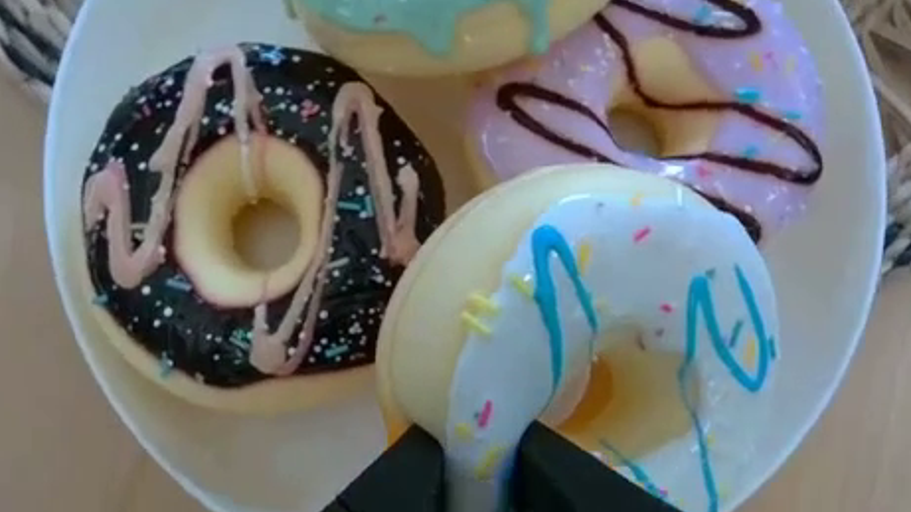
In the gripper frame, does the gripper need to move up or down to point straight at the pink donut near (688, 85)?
To aim directly at the pink donut near (688, 85), the end effector must shift, in its own frame, up.
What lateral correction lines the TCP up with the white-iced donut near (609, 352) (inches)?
Looks like 1 inch right.
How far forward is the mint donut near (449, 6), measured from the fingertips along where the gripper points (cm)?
About 3 centimeters along the axis.
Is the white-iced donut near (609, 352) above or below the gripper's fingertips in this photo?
In the photo, the white-iced donut near (609, 352) is above the gripper's fingertips.
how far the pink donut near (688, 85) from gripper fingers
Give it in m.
The fingertips are 0.10 meters from the pink donut near (688, 85).
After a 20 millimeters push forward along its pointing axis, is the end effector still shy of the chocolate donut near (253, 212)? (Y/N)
Y
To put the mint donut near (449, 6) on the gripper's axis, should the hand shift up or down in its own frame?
To aim directly at the mint donut near (449, 6), the end effector must shift, in its own frame, up.
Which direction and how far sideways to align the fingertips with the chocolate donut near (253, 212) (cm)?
That's 4 centimeters left.
